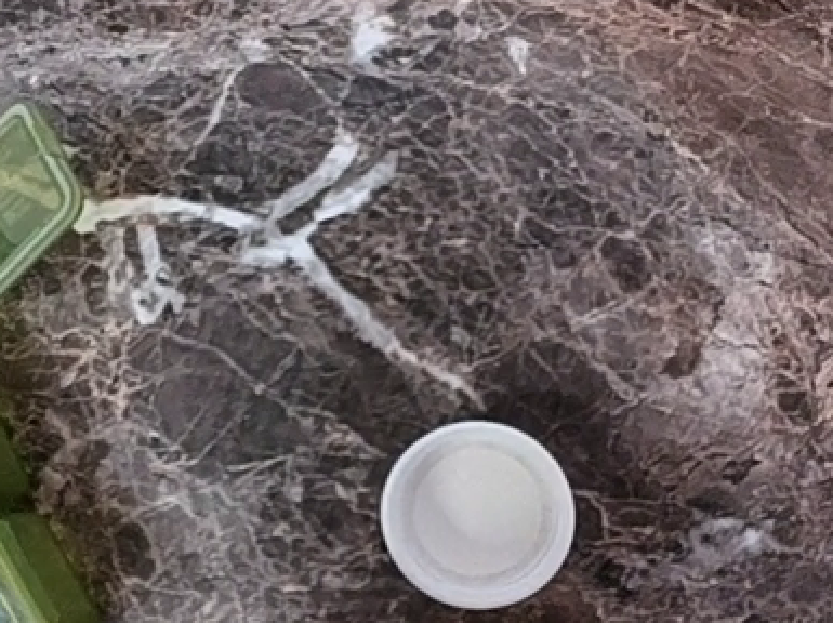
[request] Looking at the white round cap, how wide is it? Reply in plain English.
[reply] From the image, the width of the white round cap is estimated at 30 mm.
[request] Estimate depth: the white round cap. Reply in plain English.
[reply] The distance between the lens and the white round cap is 114 mm.
